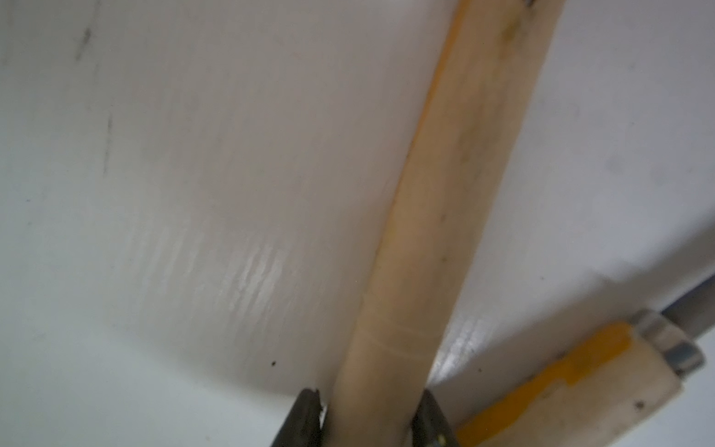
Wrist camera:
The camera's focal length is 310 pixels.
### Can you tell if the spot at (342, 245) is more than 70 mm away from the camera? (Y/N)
Y

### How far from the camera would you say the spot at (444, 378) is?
The camera is 98 mm from the spot at (444, 378).

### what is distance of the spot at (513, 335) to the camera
Around 92 mm.

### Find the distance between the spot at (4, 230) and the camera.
It's 93 mm away.

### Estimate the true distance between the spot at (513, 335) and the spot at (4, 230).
That's roughly 154 mm.

